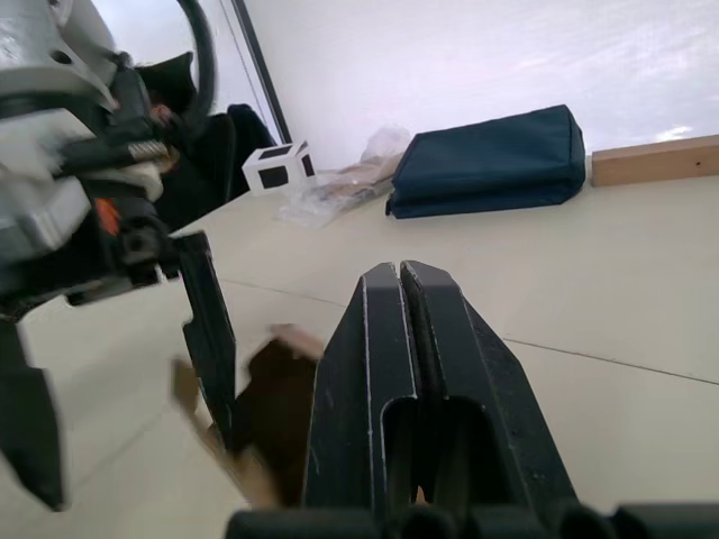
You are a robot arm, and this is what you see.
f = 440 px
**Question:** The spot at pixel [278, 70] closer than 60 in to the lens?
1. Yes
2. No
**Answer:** 1.

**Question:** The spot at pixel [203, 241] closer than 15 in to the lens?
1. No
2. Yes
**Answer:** 2.

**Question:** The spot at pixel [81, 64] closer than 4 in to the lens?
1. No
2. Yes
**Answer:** 1.

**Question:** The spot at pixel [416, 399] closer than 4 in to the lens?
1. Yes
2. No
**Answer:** 1.

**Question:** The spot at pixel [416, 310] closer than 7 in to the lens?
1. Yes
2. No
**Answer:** 1.

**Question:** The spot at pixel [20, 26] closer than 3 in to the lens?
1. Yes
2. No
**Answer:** 2.

